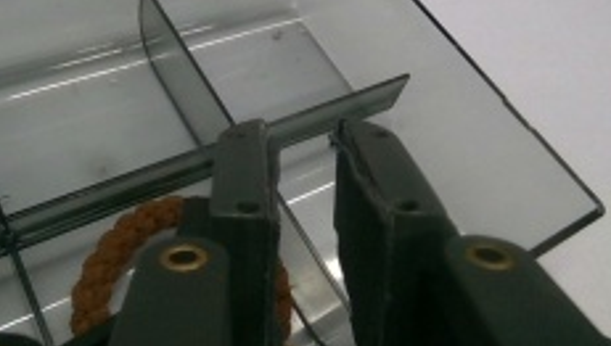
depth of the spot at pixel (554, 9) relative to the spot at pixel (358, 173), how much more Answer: About 17.3 cm.
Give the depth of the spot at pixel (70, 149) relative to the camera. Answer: About 15.4 cm.
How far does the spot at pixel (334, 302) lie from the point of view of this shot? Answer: About 15.1 cm.
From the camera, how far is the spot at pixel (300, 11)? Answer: About 20.7 cm.
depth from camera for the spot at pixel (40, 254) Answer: About 13.7 cm.
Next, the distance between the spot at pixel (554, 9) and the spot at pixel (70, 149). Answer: About 21.7 cm.
